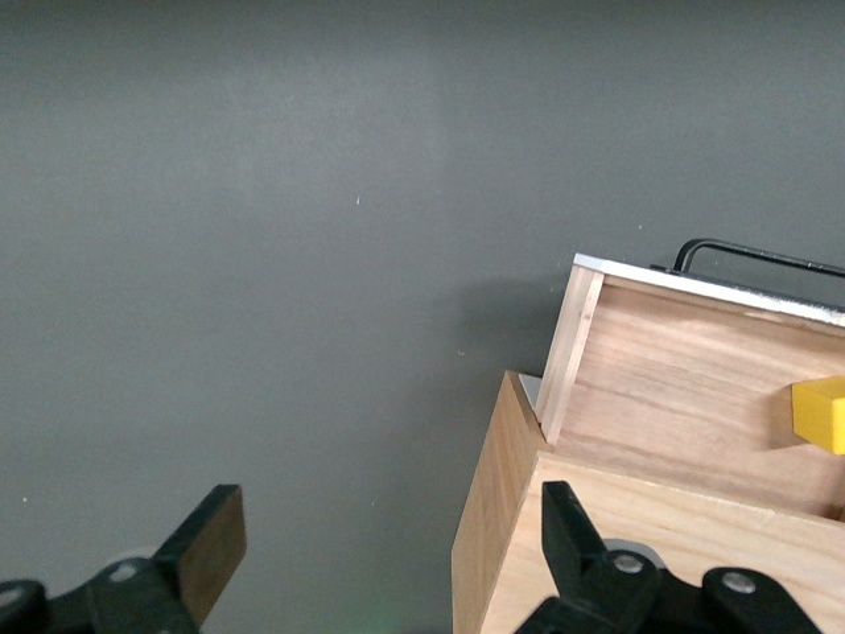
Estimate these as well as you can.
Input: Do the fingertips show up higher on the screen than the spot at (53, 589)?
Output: yep
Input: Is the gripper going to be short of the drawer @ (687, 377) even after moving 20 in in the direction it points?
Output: nope
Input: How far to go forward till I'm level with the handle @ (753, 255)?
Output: about 10.0 in
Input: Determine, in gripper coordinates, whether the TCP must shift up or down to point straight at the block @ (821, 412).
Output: down
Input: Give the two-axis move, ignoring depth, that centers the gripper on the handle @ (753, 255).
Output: right: 10.8 in and up: 3.7 in
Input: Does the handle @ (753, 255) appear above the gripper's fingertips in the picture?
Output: yep
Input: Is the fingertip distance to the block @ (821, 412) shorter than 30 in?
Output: yep
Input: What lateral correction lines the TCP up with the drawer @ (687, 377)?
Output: right: 9.5 in
